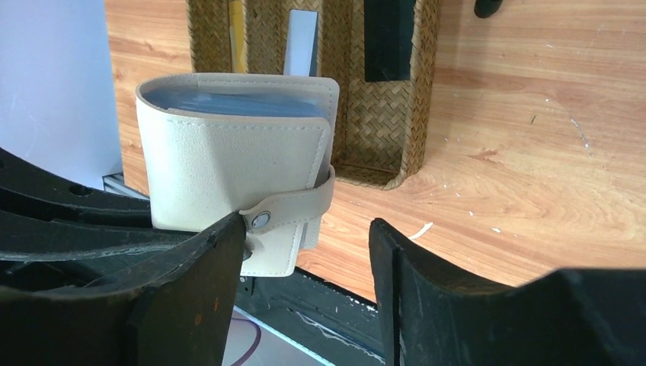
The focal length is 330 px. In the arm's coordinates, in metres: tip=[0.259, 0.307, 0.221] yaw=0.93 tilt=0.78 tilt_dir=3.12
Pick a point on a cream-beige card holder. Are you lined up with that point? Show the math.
Cream-beige card holder: pixel (238, 159)
Going straight down, the gripper lands at: (306, 220)
Offset right in the picture ≈ -0.013 m
Offset up in the picture ≈ 0.032 m
Picture right, in the arm's axes = (cos(yaw), sin(yaw)) = (cos(0.93), sin(0.93)) = (0.598, 0.802)
Picture up, in the arm's axes = (-sin(yaw), cos(yaw)) = (-0.802, 0.598)
Move = offset right × picture right + offset up × picture up = -0.013 × (0.598, 0.802) + 0.032 × (-0.802, 0.598) = (-0.033, 0.009) m
New position = tip + move = (0.259, 0.307) + (-0.033, 0.009) = (0.226, 0.316) m
Distance to move = √((-0.033)² + 0.009²) = 0.034 m
Lined up (within 0.02 m)? 0.034 ≥ 0.02, so no
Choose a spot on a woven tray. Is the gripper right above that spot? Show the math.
Woven tray: pixel (382, 118)
Going straight down, the gripper lands at: (306, 220)
Offset right in the picture ≈ -0.040 m (measured in the arm's xy plane; from this camera angle, the point appears right of the landing spot)
Offset up in the picture ≈ 0.030 m
Picture right, in the arm's axes = (cos(yaw), sin(yaw)) = (cos(0.93), sin(0.93)) = (0.598, 0.802)
Picture up, in the arm's axes = (-sin(yaw), cos(yaw)) = (-0.802, 0.598)
Move = offset right × picture right + offset up × picture up = -0.040 × (0.598, 0.802) + 0.030 × (-0.802, 0.598) = (-0.048, -0.014) m
New position = tip + move = (0.259, 0.307) + (-0.048, -0.014) = (0.211, 0.293) m
Distance to move = √((-0.048)² + (-0.014)²) = 0.050 m
Lined up (within 0.02 m)? 0.050 ≥ 0.02, so no
